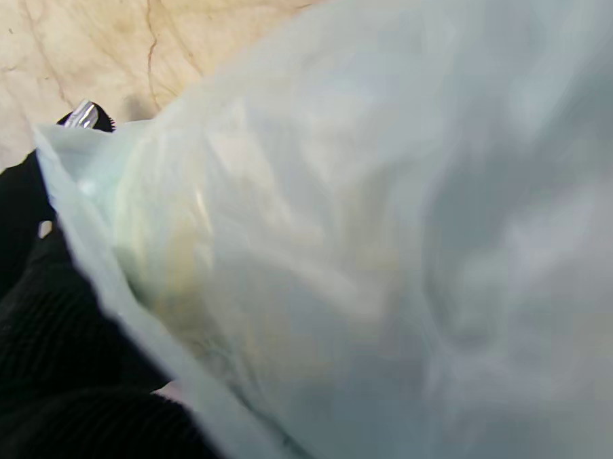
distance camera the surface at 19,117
roughly 24 centimeters
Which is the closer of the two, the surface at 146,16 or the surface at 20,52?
the surface at 146,16
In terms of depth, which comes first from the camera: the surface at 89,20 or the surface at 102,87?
the surface at 89,20
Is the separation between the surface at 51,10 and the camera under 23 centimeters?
yes
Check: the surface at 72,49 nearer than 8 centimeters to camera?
no
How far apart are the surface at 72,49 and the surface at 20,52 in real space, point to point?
roughly 4 centimeters
